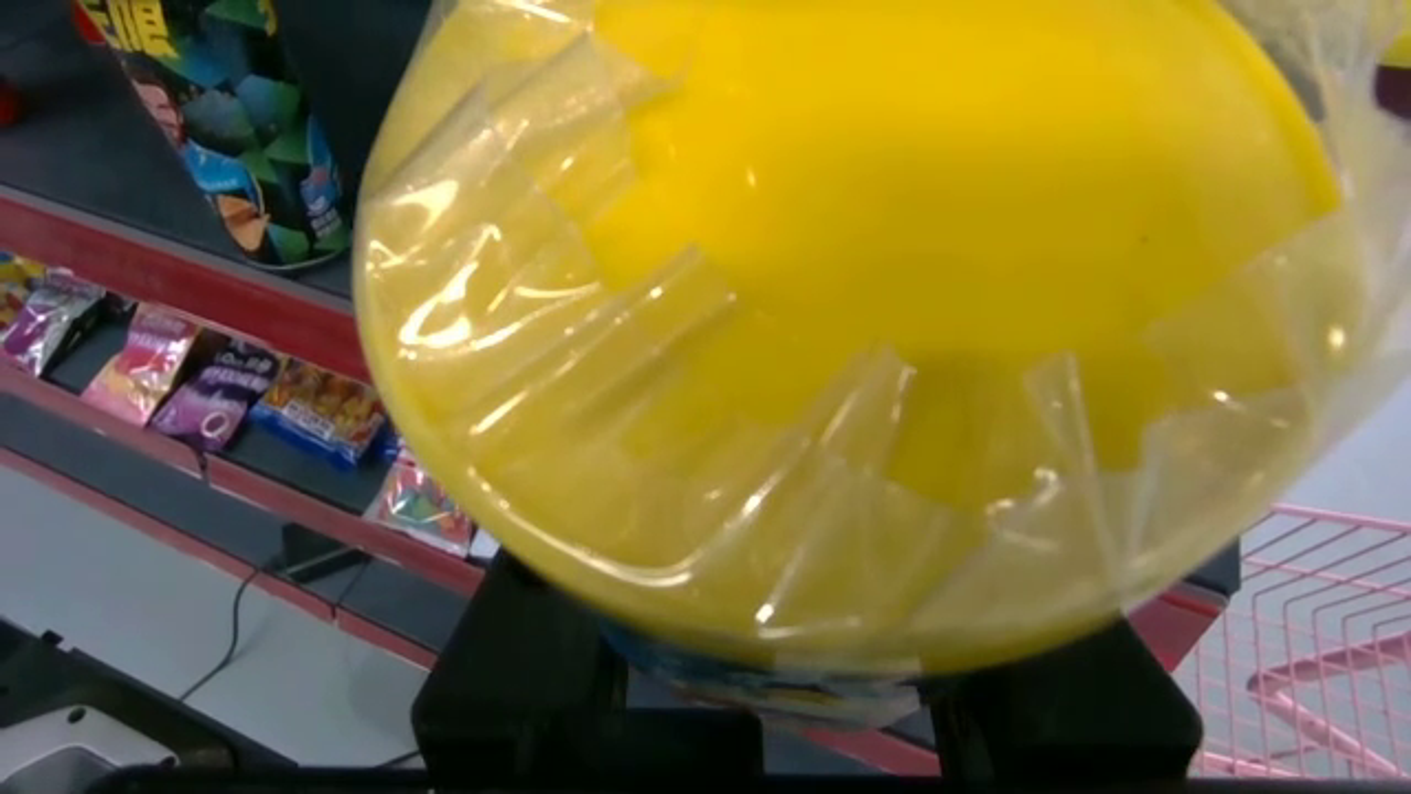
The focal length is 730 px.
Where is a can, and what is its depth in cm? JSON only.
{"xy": [199, 47], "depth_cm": 30.5}
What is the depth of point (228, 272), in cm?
41.6
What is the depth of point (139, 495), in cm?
129.5
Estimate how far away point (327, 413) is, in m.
0.817
